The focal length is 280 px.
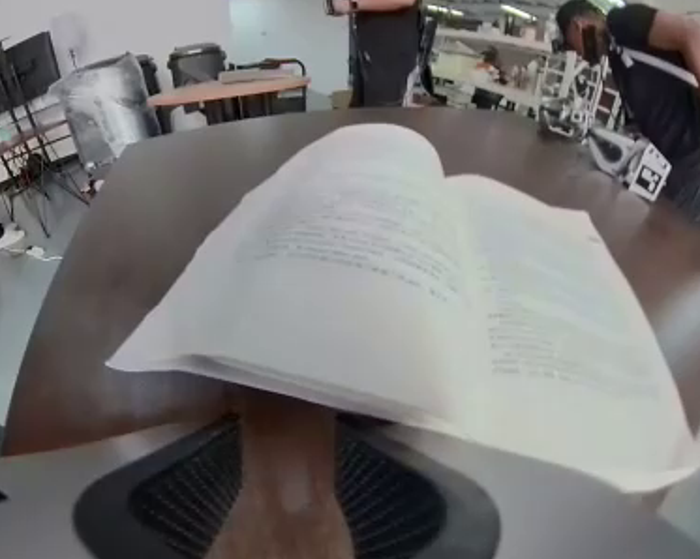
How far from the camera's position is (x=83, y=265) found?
0.203 m

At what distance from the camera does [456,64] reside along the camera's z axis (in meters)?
2.480

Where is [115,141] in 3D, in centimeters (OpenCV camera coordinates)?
(-187.9, -118.1, 167.8)

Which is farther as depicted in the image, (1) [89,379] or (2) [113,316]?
(2) [113,316]

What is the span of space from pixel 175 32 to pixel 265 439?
4193mm

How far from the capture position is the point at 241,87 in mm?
1223

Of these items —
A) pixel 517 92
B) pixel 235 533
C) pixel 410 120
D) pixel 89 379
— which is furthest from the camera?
pixel 517 92

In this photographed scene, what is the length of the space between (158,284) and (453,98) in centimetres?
367.4

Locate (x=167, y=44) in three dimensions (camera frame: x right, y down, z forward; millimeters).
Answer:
(-2005, -2881, 2312)

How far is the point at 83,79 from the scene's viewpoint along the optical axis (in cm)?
125.7

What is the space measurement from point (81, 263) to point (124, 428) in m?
0.198

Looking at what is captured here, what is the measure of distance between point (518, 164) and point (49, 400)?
2.214 feet

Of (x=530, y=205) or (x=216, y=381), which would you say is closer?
(x=216, y=381)

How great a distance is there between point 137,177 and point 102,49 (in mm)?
3817

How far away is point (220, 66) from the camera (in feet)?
7.325

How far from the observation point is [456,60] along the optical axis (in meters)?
2.460

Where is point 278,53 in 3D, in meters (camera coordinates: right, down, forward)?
(-1.162, -4.376, 4.455)

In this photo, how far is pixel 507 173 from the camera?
0.422 m

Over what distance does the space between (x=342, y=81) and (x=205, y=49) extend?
4045 mm

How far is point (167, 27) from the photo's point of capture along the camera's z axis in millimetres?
2190

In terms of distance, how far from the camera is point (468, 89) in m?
2.849

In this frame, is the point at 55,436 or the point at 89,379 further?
the point at 89,379

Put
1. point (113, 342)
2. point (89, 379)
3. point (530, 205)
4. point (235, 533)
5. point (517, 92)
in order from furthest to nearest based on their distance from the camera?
point (517, 92) → point (530, 205) → point (113, 342) → point (89, 379) → point (235, 533)
